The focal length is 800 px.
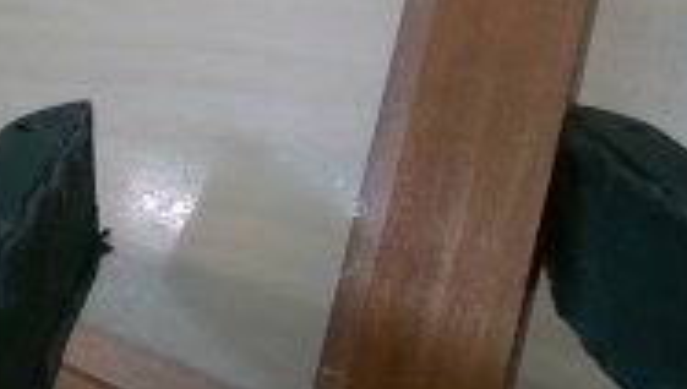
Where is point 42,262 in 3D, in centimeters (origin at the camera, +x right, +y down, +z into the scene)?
(-2.9, 0.7, 7.6)

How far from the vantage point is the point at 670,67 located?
0.161m

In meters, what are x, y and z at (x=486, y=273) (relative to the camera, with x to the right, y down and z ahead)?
(0.014, 0.008, 0.085)

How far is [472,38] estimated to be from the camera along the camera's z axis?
0.090m

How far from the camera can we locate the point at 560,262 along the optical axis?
8.9cm

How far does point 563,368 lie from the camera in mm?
151

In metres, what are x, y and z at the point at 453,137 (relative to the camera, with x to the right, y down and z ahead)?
(0.012, -0.006, 0.088)

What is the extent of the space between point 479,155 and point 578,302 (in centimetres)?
1.8

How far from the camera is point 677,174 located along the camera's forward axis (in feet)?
0.262

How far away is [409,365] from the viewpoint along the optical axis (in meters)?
0.087

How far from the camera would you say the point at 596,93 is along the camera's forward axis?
0.164m

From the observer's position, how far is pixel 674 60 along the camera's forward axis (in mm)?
161

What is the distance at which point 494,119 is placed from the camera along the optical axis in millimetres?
87
